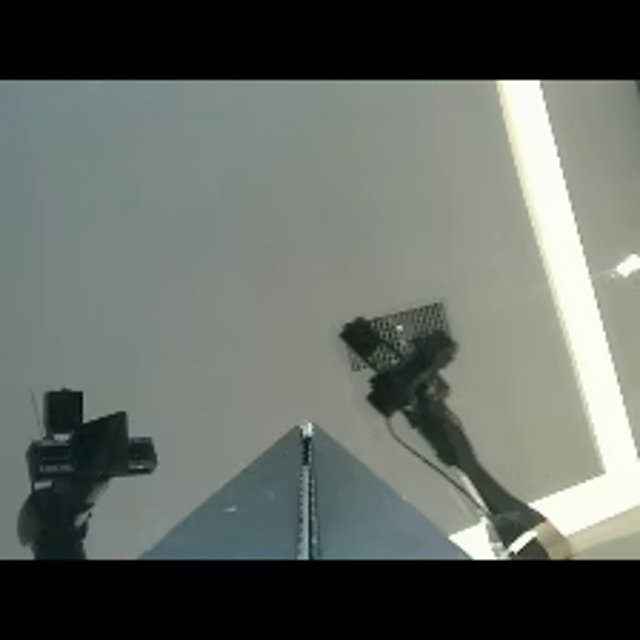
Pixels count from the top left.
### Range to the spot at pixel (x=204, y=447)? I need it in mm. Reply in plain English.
Relative to the camera, the spot at pixel (x=204, y=447) sits at a depth of 476 millimetres.

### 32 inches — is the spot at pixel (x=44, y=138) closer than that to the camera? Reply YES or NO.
YES

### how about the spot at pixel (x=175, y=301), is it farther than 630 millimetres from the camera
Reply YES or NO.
NO

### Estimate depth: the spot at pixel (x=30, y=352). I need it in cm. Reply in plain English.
From where the picture was taken, the spot at pixel (x=30, y=352) is about 44.3 centimetres away.

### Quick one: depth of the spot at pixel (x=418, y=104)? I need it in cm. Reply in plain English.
In this image, the depth of the spot at pixel (x=418, y=104) is roughly 54.7 centimetres.

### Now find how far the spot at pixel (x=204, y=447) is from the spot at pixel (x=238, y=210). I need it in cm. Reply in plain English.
The real-world distance between the spot at pixel (x=238, y=210) and the spot at pixel (x=204, y=447) is approximately 16.8 centimetres.

